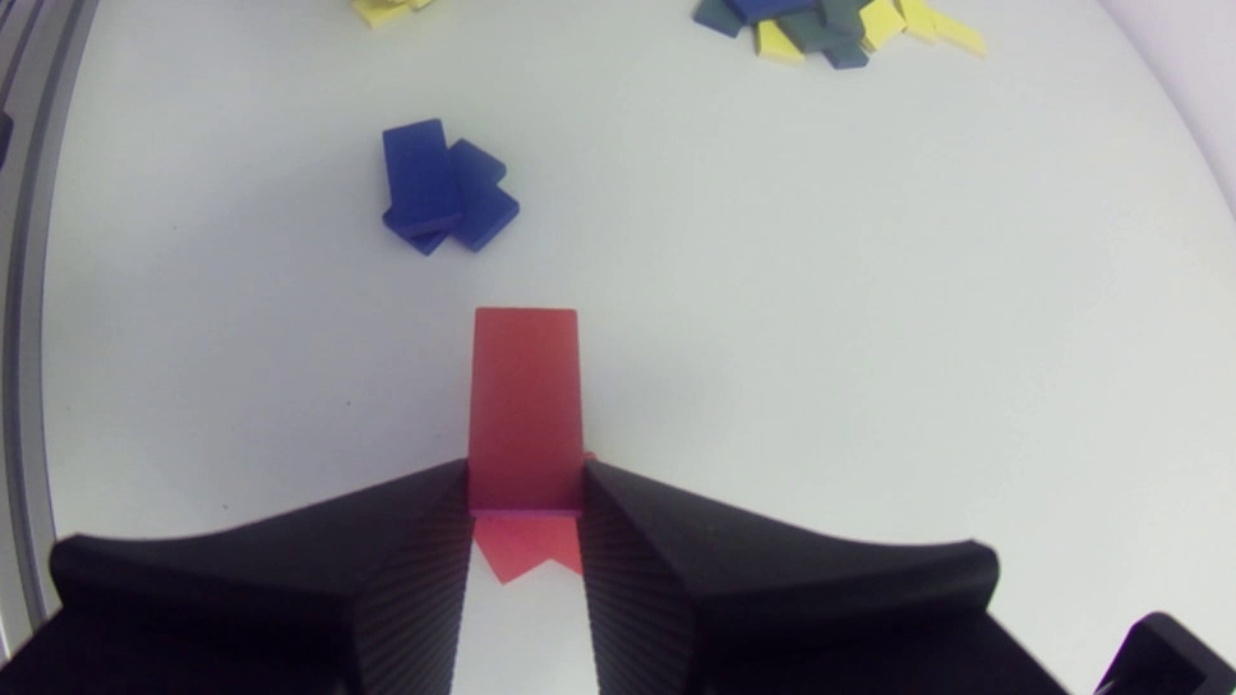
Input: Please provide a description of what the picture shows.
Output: A black two-fingered gripper holds a red rectangular block above a white surface on which groups of red, blue, yellow and dark green blocks are lying.
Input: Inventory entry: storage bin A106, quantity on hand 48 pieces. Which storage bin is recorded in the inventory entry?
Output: The recorded storage bin is A106.
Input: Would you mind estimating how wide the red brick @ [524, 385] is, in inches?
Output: 1
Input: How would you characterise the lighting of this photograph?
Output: The scene is brightly lit, with only soft, faint shadows.
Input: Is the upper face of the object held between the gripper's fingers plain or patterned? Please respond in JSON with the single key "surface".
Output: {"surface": "plain"}
